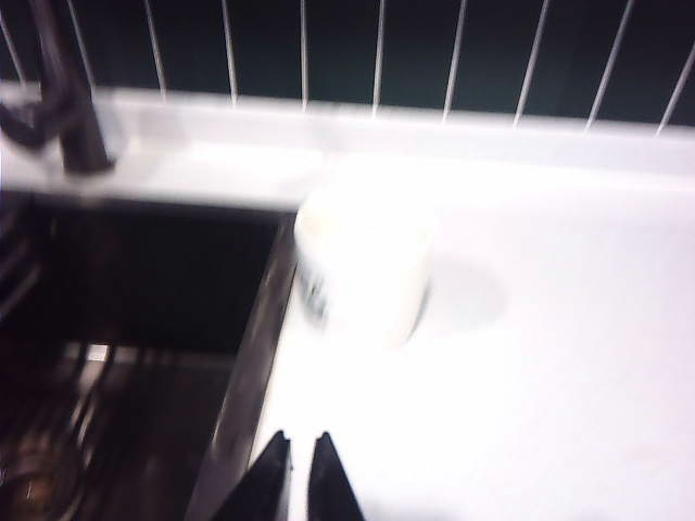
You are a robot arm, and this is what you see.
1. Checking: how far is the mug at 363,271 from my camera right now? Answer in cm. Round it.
approximately 28 cm
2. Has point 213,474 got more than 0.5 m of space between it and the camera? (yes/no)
no
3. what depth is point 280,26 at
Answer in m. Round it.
approximately 0.50 m
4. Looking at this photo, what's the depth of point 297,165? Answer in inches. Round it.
approximately 21 in
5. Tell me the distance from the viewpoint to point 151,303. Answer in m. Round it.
approximately 0.53 m
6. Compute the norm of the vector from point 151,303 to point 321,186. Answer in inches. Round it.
approximately 9 in
